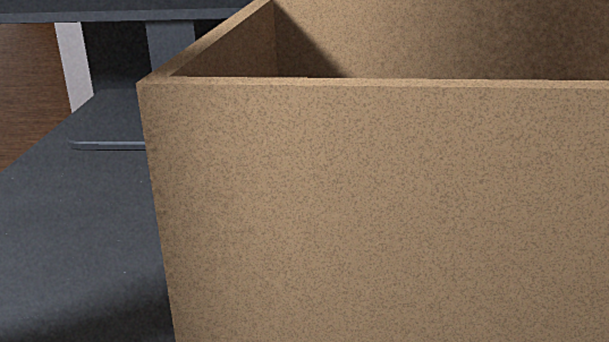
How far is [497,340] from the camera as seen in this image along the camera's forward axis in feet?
1.30

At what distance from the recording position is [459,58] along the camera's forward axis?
58.3 centimetres

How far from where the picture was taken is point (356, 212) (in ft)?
1.25

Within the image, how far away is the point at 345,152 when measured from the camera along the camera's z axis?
36.9cm

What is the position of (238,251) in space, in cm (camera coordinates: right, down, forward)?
(-3.8, 4.7, 40.7)

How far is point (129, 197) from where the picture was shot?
0.65 m

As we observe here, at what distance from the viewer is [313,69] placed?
61.3 centimetres

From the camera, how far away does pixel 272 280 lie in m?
0.41

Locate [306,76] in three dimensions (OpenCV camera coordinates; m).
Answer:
(0.002, -0.082, 0.616)

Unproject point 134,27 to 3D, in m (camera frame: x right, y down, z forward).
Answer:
(-0.224, -0.189, 0.940)

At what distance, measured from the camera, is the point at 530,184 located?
355mm

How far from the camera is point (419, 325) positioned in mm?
403

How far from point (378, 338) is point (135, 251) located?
0.754 ft
